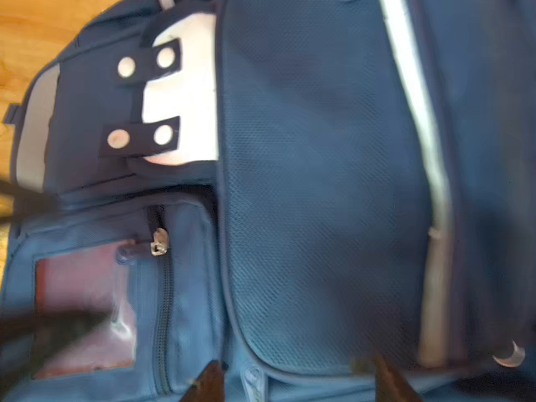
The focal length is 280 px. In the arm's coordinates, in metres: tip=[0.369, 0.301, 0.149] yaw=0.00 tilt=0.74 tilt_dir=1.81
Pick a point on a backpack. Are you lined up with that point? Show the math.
Backpack: at (348, 167)
Spot straight below the gripper: (316, 344)
Error right in the picture ≈ 0.020 m
Error up in the picture ≈ 0.086 m
Picture right, in the arm's axes = (cos(yaw), sin(yaw)) = (cos(0.00), sin(0.00)) = (1.000, 0.000)
Picture up, in the arm's axes = (-sin(yaw), cos(yaw)) = (0.000, 1.000)
Move = error right × picture right + error up × picture up = 0.020 × (1.000, 0.000) + 0.086 × (0.000, 1.000) = (0.020, 0.086) m
Goal = tip + move = (0.369, 0.301) + (0.020, 0.086) = (0.389, 0.387) m
Distance to move = √(0.020² + 0.086²) = 0.088 m
Lined up (within 0.02 m)? 0.088 ≥ 0.02, so no
